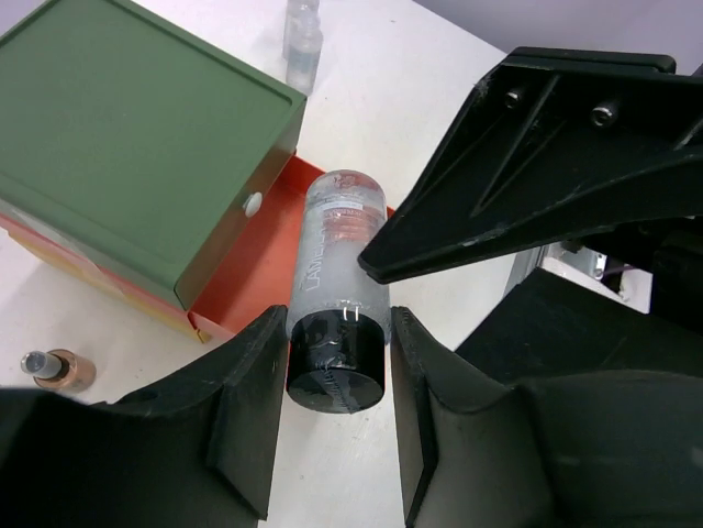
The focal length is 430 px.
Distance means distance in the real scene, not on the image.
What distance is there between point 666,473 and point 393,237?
0.106 metres

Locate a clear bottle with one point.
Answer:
[343,248]

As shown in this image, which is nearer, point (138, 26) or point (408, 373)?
point (408, 373)

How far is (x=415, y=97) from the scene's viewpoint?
658mm

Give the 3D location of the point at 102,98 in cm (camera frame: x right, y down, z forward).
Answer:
(-17.7, -12.1, 29.9)

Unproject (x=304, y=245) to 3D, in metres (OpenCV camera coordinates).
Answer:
(-0.018, -0.008, 0.153)

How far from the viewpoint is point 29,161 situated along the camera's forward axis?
0.272 m

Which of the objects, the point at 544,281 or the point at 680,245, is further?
the point at 544,281

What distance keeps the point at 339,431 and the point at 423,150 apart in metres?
0.402

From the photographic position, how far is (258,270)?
43.4cm

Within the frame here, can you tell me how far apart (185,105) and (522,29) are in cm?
66.6

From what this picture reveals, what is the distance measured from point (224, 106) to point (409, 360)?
288 millimetres

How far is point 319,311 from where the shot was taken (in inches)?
4.95

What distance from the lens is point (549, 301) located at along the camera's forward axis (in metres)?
0.189

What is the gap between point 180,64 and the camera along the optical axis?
1.062 feet

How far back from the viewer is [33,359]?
34.3 centimetres

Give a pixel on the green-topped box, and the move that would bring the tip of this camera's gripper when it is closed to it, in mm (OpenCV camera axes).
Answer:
[132,143], offset (-147, -103, 144)

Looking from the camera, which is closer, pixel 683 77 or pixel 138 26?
pixel 683 77

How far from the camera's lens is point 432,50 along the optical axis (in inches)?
27.68
